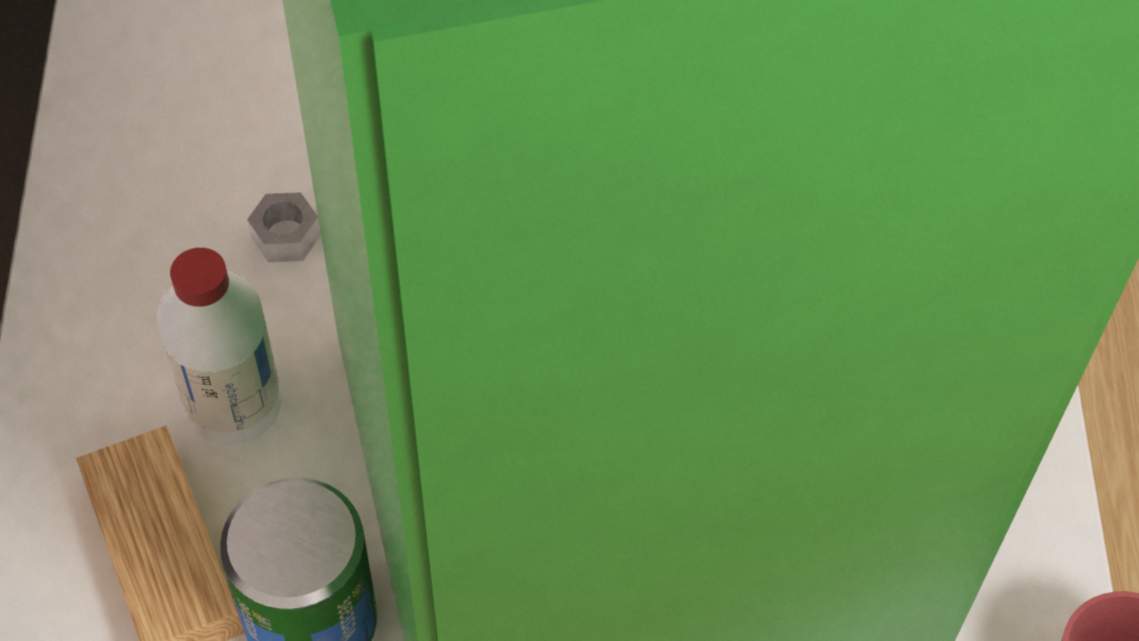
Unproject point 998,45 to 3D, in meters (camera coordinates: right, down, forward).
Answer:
(0.127, -0.081, 0.575)

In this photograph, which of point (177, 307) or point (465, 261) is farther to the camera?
point (177, 307)

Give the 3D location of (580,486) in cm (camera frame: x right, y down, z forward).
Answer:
(0.4, 6.4, 75.5)

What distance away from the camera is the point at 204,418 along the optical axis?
3.714 ft

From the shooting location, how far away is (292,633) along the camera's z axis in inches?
39.99

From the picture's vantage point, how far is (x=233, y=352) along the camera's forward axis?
3.520ft

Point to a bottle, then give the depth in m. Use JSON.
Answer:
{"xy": [219, 349], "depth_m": 1.068}

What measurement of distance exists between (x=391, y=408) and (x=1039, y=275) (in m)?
0.238

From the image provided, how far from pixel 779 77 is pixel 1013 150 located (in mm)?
105

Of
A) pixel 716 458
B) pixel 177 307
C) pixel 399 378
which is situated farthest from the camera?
pixel 177 307

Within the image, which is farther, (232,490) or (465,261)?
(232,490)

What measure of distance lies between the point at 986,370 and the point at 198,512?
51.1 cm

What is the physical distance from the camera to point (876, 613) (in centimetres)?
95.5

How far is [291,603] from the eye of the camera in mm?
987

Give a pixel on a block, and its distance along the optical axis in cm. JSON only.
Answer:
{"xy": [158, 541], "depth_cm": 108.8}

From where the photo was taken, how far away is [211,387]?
1.097 meters

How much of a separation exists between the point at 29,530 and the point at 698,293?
0.603 meters

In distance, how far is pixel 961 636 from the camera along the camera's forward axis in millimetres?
1099

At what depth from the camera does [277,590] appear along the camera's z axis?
988 mm
